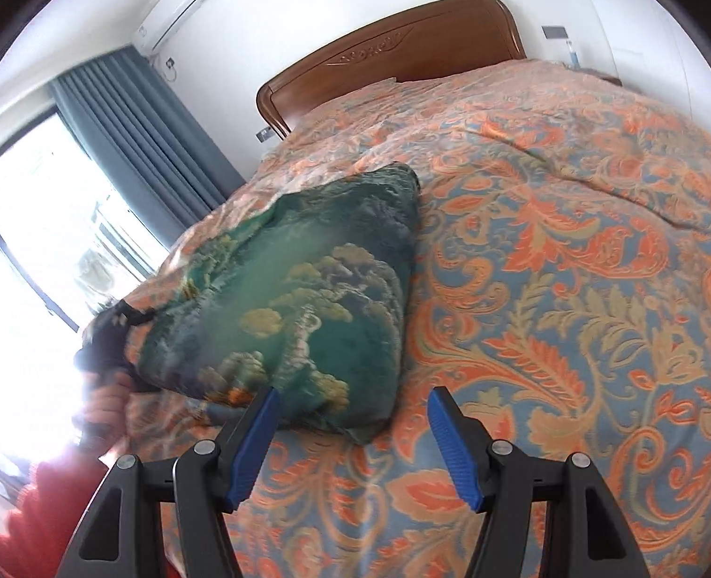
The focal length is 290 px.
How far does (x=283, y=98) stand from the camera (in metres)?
1.666

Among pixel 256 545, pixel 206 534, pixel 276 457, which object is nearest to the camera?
pixel 206 534

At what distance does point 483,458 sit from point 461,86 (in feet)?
4.379

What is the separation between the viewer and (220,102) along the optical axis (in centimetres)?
188.9

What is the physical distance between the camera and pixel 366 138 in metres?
0.814

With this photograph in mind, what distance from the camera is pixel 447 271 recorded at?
0.244m

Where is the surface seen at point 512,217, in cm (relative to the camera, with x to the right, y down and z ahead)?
(15.3, -7.2, 25.0)

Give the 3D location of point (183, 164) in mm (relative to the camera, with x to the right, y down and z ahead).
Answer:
(-1399, -1062, 1941)

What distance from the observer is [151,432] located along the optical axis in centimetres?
28.1

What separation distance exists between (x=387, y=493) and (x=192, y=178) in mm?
2541

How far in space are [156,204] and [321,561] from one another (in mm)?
2229

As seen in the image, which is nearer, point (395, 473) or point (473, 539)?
point (473, 539)

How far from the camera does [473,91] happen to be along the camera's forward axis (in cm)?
80.0

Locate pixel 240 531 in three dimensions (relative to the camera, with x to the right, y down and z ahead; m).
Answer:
(-0.087, 0.180, 0.148)

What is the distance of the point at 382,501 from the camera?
5.26 inches

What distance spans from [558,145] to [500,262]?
279 mm

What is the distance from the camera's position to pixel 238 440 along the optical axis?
0.077 meters

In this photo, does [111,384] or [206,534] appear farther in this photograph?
[111,384]

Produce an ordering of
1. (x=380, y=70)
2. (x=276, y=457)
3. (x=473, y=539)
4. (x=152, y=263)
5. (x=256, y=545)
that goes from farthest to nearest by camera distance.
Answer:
(x=152, y=263) > (x=380, y=70) > (x=276, y=457) > (x=256, y=545) > (x=473, y=539)

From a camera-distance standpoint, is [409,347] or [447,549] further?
[409,347]

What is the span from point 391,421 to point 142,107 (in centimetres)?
280.6

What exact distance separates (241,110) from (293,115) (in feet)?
1.922

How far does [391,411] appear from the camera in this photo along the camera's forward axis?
168 millimetres
